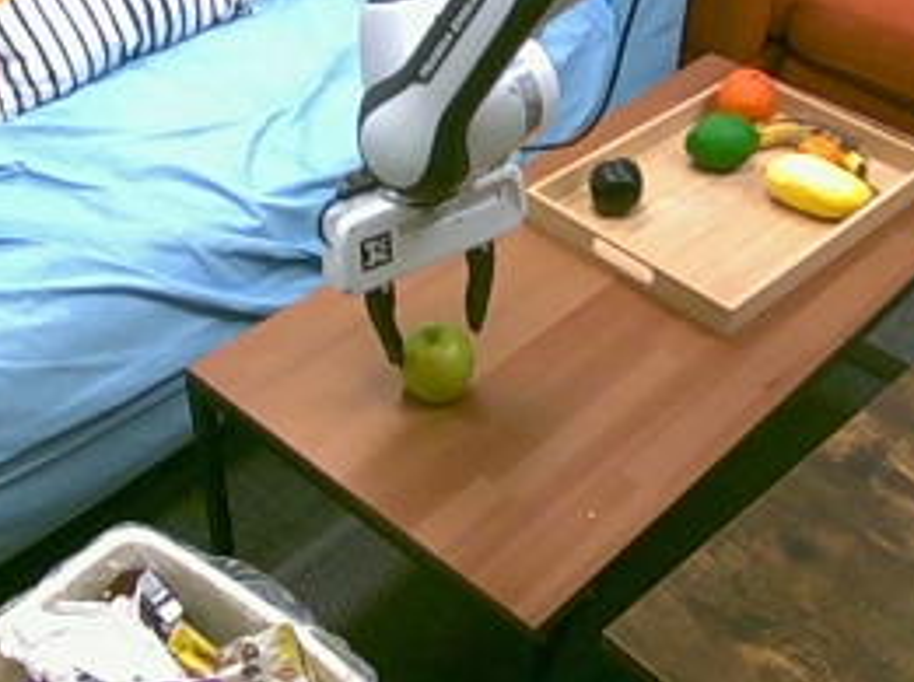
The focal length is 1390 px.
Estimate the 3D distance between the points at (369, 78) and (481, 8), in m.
0.21
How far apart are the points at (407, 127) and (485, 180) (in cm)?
21.6
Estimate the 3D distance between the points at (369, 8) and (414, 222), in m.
0.20
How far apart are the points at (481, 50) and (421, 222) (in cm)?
27.8
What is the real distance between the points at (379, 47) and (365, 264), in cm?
19.1
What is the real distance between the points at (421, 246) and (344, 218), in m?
0.09
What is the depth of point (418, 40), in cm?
111.7
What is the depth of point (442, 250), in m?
1.24
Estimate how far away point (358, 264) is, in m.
1.19
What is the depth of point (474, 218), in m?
1.25
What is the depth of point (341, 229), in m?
1.17
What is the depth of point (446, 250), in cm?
124.1
